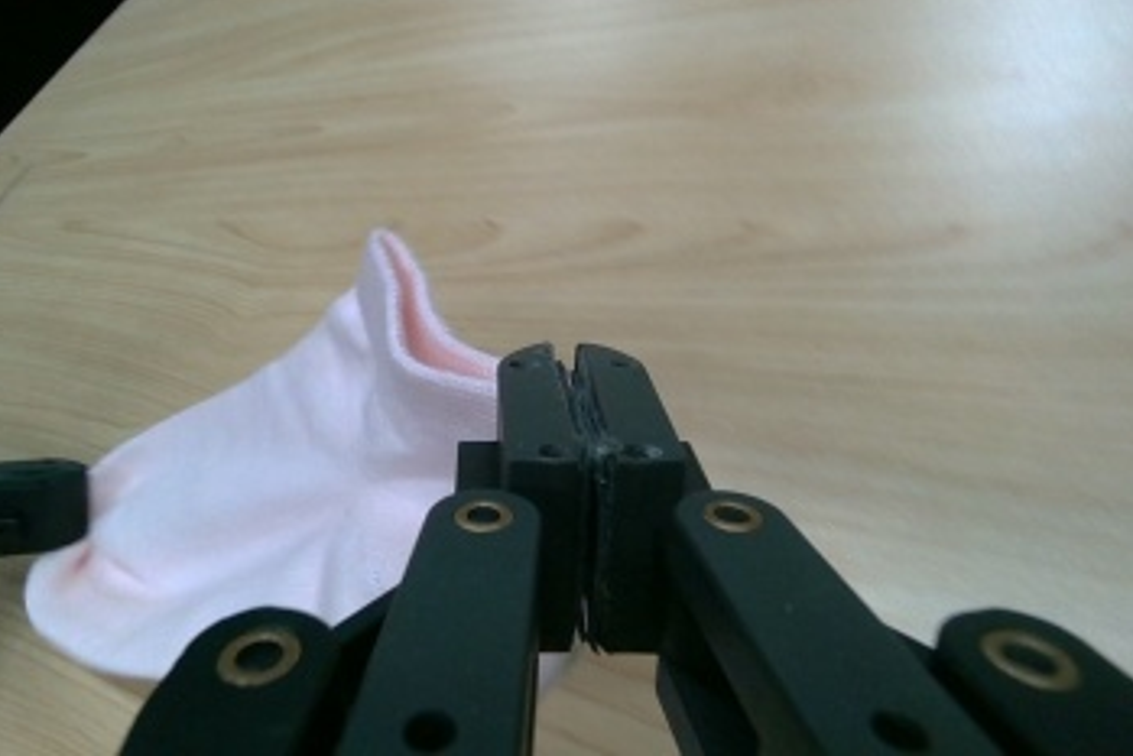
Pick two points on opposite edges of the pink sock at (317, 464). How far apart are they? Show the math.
Physical span ≈ 13.8 cm
Opposite edges: (81, 661), (463, 344)
Apparent span = √((463 − 81)² + (661 − 344)²) = 496 px
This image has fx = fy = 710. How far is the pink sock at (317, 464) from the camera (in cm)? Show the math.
Depth = focal length × physical span ÷ apparent span = 710 × 13.8 ÷ 496 = 19.8 cm
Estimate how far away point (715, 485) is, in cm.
16.2
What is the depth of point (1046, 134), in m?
0.180
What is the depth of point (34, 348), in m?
0.303
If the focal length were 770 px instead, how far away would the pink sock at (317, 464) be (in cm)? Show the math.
Depth = focal length × physical span ÷ apparent span = 770 × 13.8 ÷ 496 = 21.4 cm
